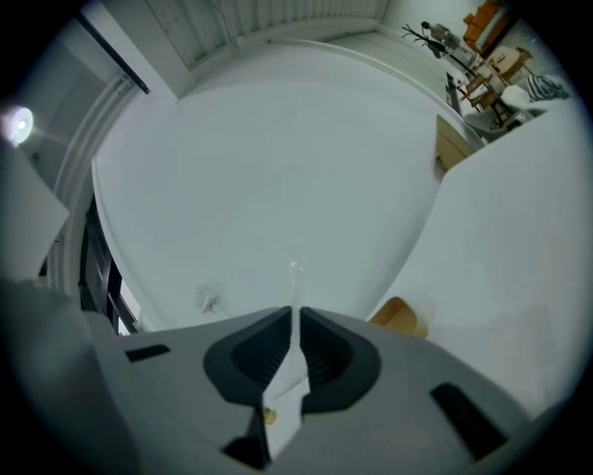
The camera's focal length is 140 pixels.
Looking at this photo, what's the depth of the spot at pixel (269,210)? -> About 507 millimetres.
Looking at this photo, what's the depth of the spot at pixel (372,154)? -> About 526 millimetres.
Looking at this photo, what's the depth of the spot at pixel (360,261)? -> About 486 millimetres.
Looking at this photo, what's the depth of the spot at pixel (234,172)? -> About 523 millimetres.
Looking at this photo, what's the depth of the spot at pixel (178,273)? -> About 495 millimetres.
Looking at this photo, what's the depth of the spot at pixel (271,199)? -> About 510 millimetres.
